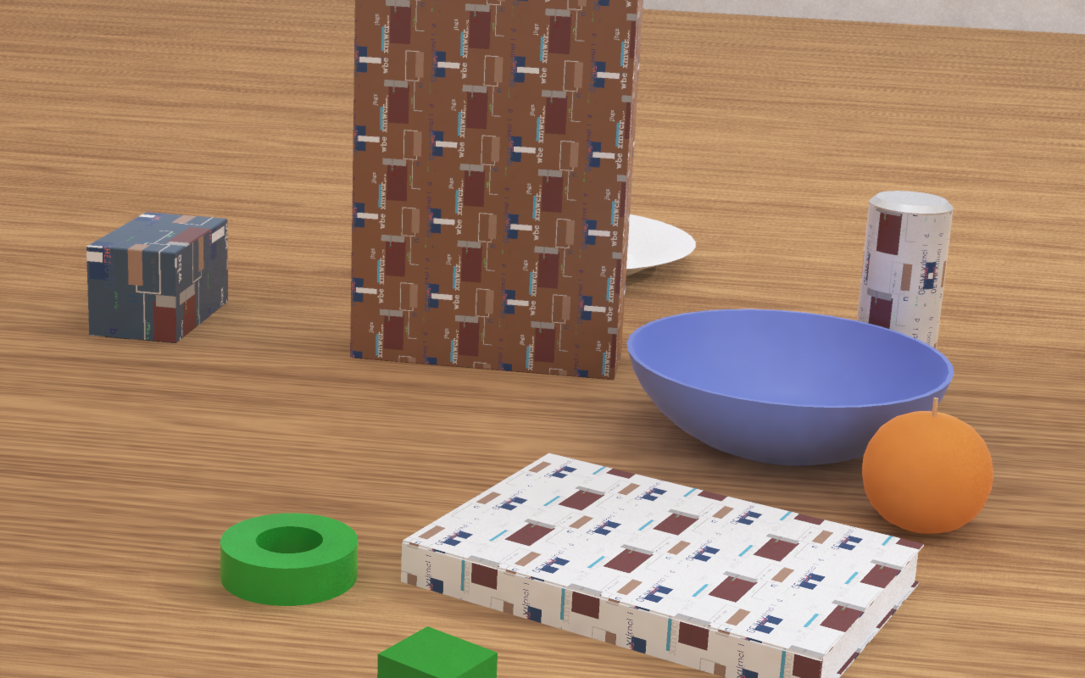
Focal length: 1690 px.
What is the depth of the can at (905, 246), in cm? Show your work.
Real span ~ 9.0 cm
Opposite edges: (896, 331), (912, 191)
Span in pixels = sqrt((912 - 896)**2 + (331 - 191)**2) = 141 px
Distance = focal length * real span / span in pixels = 1690 * 9.0 / 141 = 107.9 cm
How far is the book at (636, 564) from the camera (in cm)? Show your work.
Real span ~ 21.9 cm
Opposite edges: (441, 517), (883, 625)
Span in pixels = sqrt((883 - 441)**2 + (625 - 517)**2) = 455 px
Distance = focal length * real span / span in pixels = 1690 * 21.9 / 455 = 81.3 cm
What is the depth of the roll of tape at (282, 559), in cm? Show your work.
Real span ~ 6.4 cm
Opposite edges: (220, 559), (357, 559)
Span in pixels = 357 - 220 = 137 px
Distance = focal length * real span / span in pixels = 1690 * 6.4 / 137 = 78.9 cm
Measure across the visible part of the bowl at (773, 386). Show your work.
Real span ~ 17.3 cm
Opposite edges: (636, 374), (939, 402)
Span in pixels = sqrt((939 - 636)**2 + (402 - 374)**2) = 304 px
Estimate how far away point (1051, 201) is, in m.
1.771
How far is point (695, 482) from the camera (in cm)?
95.6
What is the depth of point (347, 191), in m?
1.657
